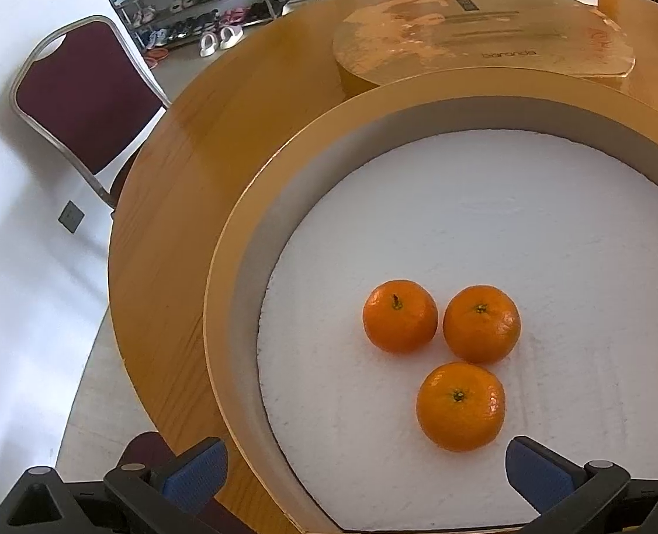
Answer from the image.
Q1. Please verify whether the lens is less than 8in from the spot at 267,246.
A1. no

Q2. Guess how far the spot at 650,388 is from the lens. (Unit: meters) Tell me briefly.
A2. From where the picture was taken, the spot at 650,388 is about 0.209m away.

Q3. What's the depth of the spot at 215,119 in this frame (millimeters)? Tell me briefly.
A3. The estimated depth of the spot at 215,119 from the camera is 540mm.

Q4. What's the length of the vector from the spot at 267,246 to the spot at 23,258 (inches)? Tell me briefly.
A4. The spot at 267,246 and the spot at 23,258 sit about 49.4in from each other.

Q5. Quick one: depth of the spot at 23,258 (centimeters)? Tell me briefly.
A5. In camera coordinates, the spot at 23,258 has a depth of 115.3cm.

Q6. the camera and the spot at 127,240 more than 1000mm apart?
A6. no

